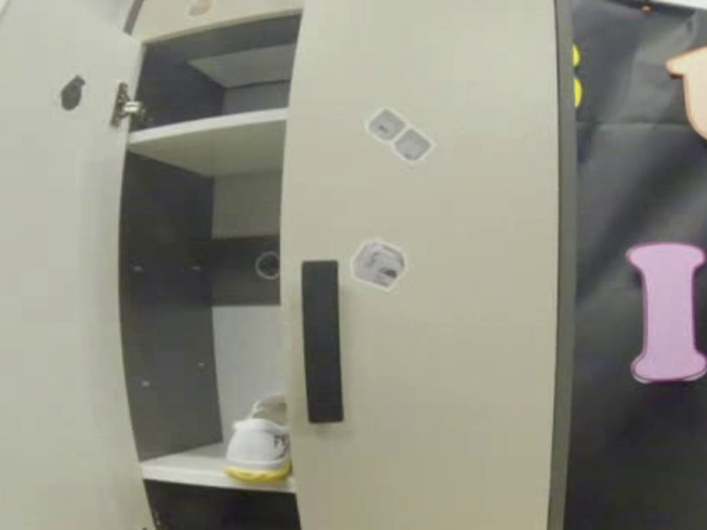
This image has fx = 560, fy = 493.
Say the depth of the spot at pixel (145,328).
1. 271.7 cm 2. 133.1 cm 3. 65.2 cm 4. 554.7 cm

3

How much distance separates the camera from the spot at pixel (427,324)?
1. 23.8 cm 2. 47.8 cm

2

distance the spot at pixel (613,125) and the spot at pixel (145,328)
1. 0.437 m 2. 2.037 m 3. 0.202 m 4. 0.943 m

4

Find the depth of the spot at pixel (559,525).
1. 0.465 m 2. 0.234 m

1

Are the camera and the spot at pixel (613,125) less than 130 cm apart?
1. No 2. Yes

2

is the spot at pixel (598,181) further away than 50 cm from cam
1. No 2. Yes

2

